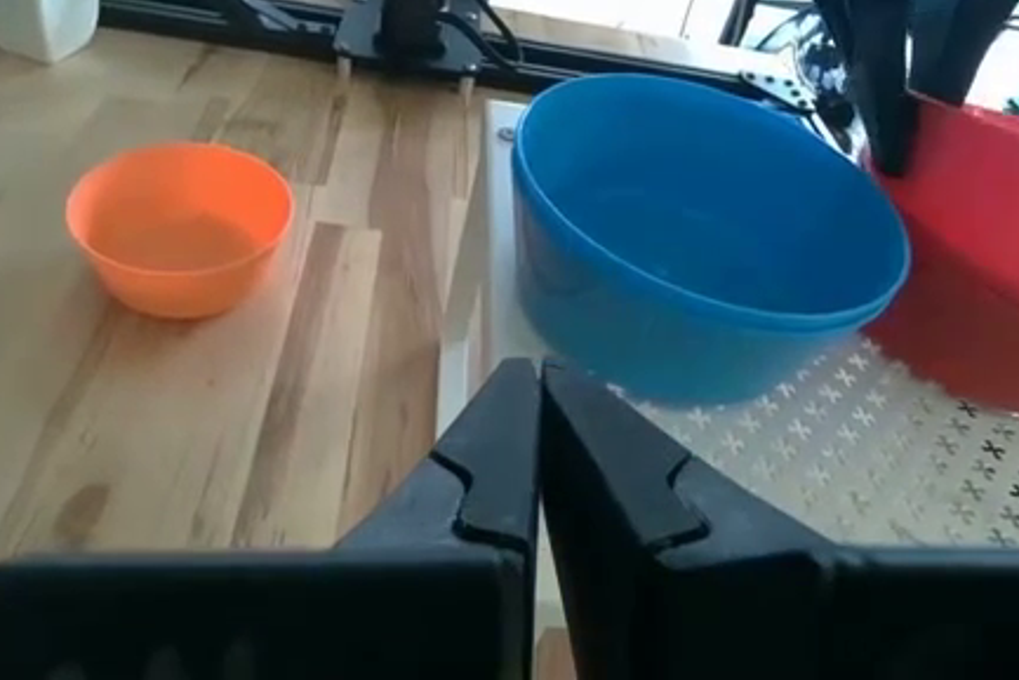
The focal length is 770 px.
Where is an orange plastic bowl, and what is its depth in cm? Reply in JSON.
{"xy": [182, 208], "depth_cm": 46.0}
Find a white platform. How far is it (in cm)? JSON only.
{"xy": [897, 467], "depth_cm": 22.0}
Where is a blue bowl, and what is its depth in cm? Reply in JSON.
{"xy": [716, 255], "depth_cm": 26.3}
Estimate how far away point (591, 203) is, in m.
0.267
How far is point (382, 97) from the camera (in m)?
0.628
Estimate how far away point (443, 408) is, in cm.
39.7
